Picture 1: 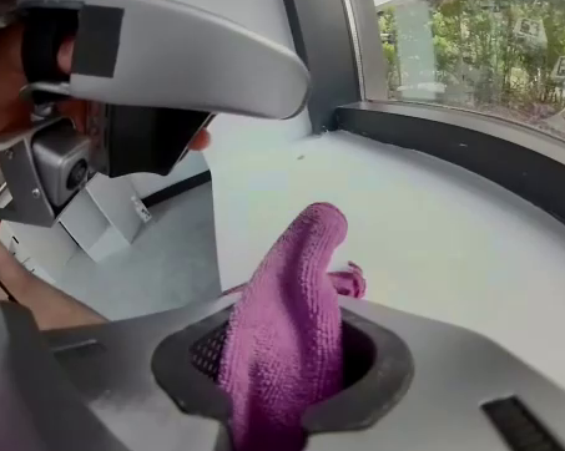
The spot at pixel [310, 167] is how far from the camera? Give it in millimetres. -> approximately 282 millimeters
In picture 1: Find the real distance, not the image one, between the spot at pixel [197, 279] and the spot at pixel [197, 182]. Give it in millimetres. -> approximately 945 millimeters
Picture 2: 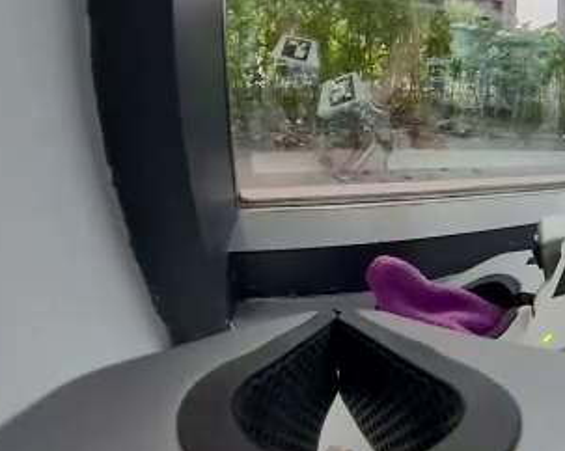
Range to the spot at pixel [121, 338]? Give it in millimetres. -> approximately 147 millimeters
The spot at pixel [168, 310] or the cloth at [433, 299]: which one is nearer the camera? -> the cloth at [433, 299]
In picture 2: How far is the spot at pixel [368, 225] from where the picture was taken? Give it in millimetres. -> approximately 247 millimeters
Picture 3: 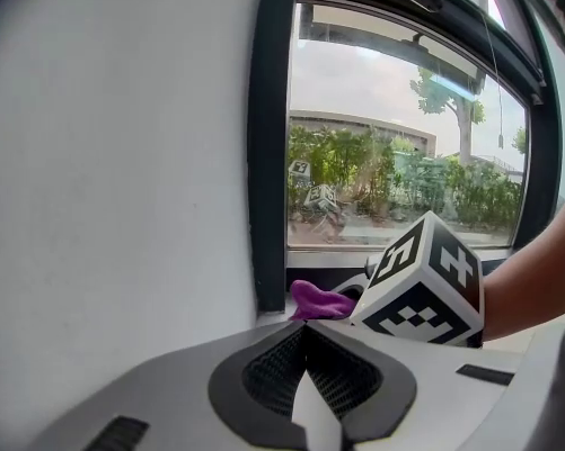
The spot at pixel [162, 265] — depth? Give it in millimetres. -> approximately 68 millimeters
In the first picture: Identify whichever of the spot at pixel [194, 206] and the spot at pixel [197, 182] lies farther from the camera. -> the spot at pixel [197, 182]
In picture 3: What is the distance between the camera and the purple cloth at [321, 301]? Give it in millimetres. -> approximately 196 millimeters
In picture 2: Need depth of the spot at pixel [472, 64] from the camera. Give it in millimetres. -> approximately 231 millimeters
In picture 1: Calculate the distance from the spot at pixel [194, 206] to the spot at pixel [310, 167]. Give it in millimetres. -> approximately 1101 millimeters
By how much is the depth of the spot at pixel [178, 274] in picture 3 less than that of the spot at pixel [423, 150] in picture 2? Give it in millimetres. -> 202 millimeters
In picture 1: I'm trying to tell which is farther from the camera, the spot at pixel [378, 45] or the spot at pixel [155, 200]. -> the spot at pixel [155, 200]
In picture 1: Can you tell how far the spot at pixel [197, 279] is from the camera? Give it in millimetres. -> approximately 725 millimeters
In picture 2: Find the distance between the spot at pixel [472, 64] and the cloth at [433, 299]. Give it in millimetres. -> approximately 260 millimeters
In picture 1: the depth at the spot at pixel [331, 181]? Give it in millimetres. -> approximately 237 millimeters
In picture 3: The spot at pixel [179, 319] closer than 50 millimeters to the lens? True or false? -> false
